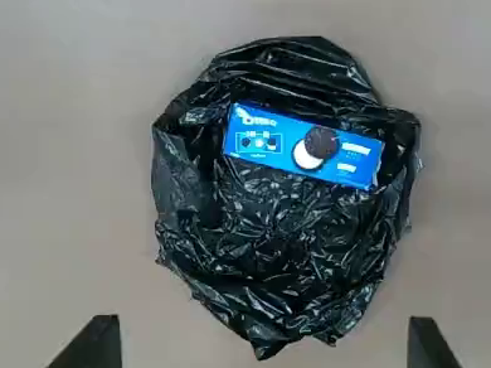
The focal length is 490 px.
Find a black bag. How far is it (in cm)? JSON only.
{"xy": [283, 252], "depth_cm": 64.5}
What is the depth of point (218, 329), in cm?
68.2
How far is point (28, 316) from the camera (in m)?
0.684
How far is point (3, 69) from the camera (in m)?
0.604
